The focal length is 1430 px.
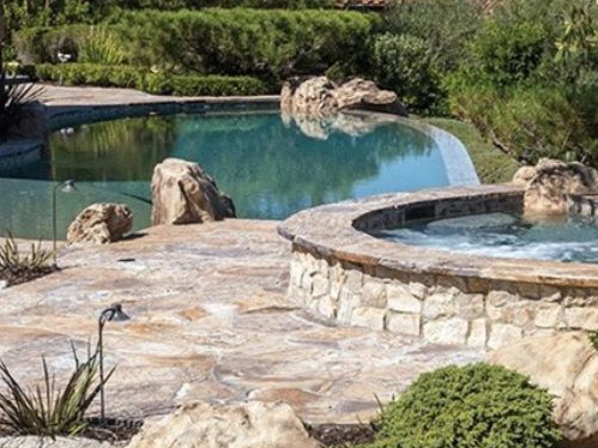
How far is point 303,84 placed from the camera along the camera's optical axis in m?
35.8

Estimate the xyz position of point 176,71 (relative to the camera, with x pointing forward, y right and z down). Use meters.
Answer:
(39.26, -3.32, -4.14)

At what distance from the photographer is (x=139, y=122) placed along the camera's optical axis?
105 feet

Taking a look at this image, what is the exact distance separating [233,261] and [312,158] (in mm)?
12259

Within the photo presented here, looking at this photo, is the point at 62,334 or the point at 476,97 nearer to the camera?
the point at 62,334

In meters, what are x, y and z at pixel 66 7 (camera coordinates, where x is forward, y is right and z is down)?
(42.95, -6.87, -6.38)

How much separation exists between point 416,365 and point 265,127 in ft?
71.1

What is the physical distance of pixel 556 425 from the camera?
356 inches

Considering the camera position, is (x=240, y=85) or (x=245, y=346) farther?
(x=240, y=85)

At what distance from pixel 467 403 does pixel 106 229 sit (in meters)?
8.30

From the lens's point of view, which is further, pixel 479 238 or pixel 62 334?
pixel 479 238

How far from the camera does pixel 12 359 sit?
36.5 feet

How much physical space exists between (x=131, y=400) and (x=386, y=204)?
18.8 ft

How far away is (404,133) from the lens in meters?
31.3

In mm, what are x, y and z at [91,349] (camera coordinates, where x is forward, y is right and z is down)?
(11434, -1654, 1001)

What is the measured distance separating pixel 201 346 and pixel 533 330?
269cm

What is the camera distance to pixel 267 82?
1534 inches

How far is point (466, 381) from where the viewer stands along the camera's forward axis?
937 centimetres

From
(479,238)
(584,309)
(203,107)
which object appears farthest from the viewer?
(203,107)

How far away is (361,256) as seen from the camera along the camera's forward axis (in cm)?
1214

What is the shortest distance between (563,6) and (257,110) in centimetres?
913

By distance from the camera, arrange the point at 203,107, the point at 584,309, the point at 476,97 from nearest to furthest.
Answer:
1. the point at 584,309
2. the point at 476,97
3. the point at 203,107

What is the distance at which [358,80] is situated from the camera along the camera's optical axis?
35.7 meters
